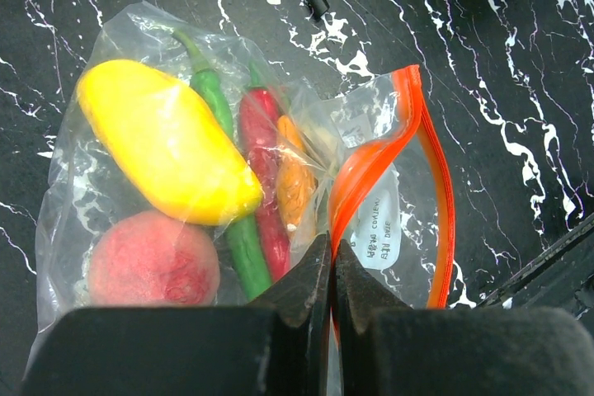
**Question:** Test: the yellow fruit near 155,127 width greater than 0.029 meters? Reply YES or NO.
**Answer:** YES

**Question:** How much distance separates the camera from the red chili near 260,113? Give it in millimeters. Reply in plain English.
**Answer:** The distance from the camera to the red chili near 260,113 is 255 millimeters.

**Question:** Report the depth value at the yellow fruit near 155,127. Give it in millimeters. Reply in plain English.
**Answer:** The yellow fruit near 155,127 has a depth from the camera of 218 millimeters.

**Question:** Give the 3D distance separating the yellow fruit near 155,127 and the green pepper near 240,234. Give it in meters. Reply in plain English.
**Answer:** The Euclidean distance from the yellow fruit near 155,127 to the green pepper near 240,234 measures 0.085 meters.

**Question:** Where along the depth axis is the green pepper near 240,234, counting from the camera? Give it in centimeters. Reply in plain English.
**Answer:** In this image, the depth of the green pepper near 240,234 is roughly 23.9 centimeters.

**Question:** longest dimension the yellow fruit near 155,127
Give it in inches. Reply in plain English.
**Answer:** Taking its longest dimension, the yellow fruit near 155,127 measures about 4.9 inches.

